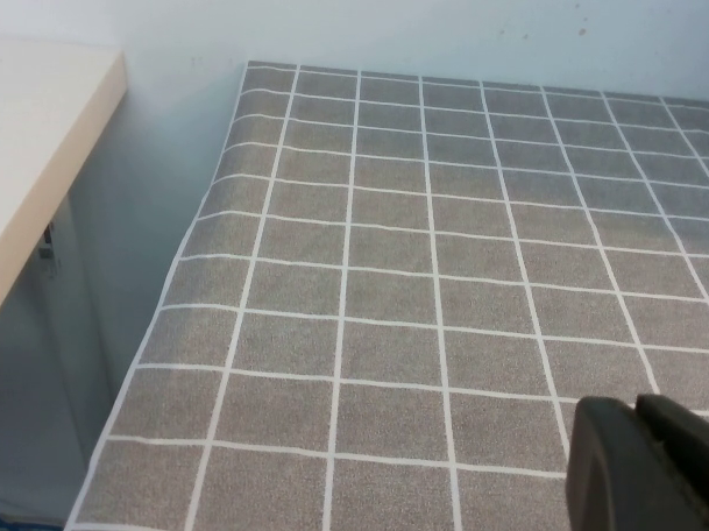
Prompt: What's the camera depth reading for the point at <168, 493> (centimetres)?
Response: 28 cm from the camera.

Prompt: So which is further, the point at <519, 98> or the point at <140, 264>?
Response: My answer is the point at <140, 264>.

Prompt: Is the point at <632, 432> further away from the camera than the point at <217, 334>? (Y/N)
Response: N

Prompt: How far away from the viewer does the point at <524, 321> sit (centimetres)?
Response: Somewhere near 38 cm.

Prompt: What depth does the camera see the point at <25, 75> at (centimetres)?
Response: The camera is 57 cm from the point at <25, 75>.

